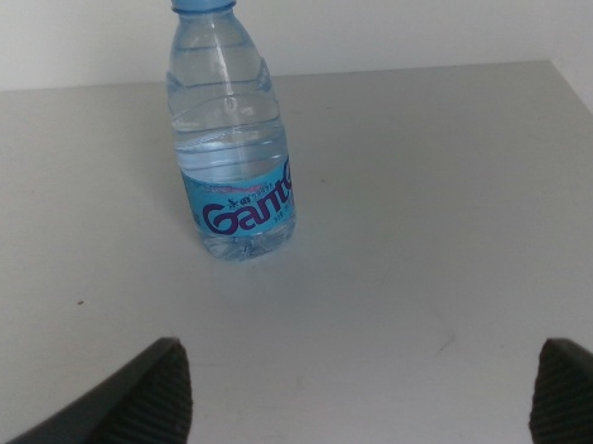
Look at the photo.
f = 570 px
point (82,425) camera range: 83 mm.
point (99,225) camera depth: 418 mm.
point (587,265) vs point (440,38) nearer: Point (587,265).
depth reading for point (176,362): 110 mm.
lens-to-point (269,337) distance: 309 mm.
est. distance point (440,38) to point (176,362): 571 mm.
